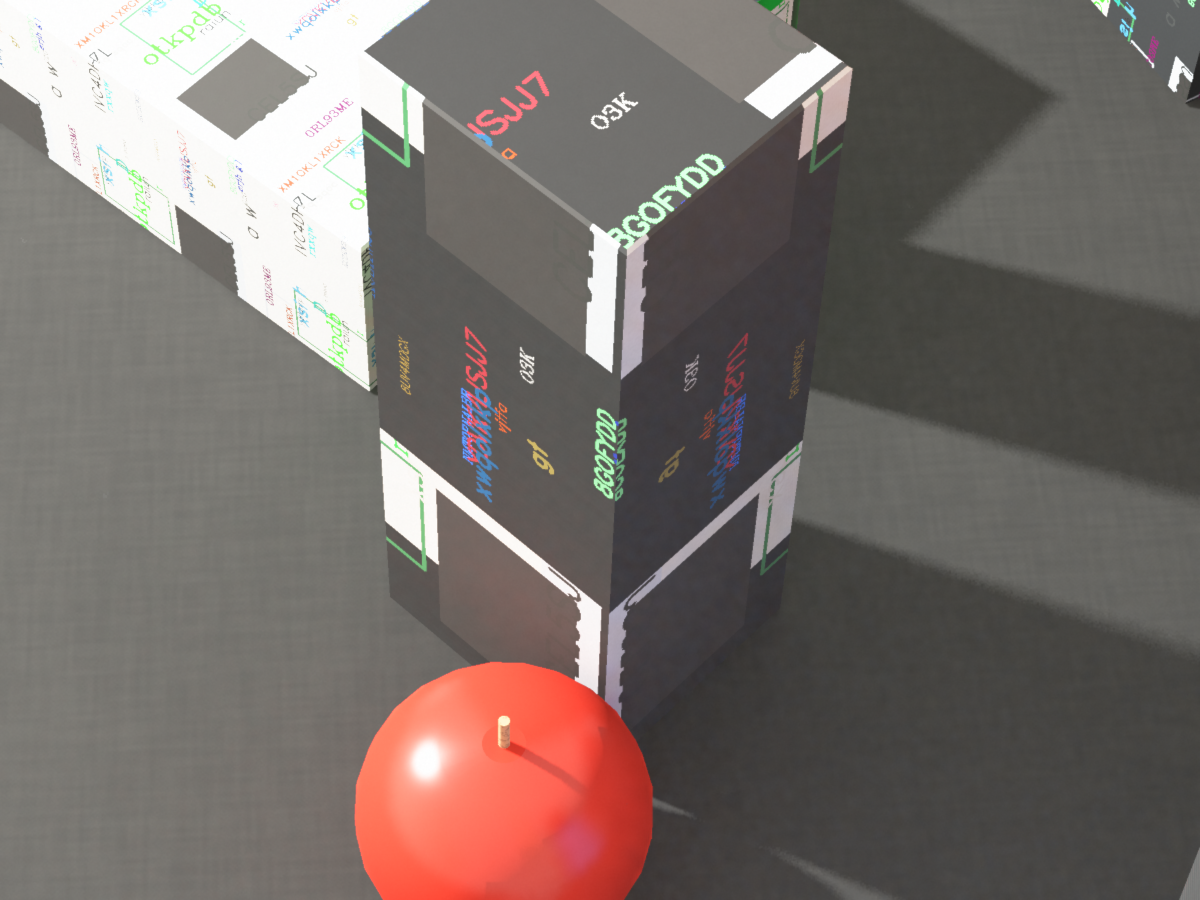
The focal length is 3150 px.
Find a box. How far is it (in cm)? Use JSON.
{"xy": [596, 324], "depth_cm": 62.1}
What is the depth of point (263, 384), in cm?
82.6
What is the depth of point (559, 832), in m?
0.690
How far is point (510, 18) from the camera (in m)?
0.627
